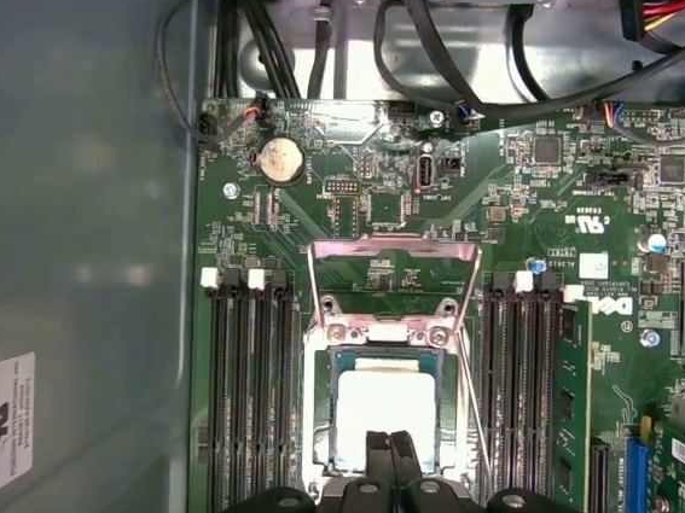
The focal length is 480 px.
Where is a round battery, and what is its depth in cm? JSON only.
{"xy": [279, 158], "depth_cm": 21.7}
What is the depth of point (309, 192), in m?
0.22
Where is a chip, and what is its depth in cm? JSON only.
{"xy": [387, 395], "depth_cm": 21.1}
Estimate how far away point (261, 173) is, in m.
0.22
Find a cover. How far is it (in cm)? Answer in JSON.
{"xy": [392, 246], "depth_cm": 22.1}
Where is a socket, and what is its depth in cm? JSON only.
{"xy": [332, 413], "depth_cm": 21.7}
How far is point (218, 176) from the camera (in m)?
0.22
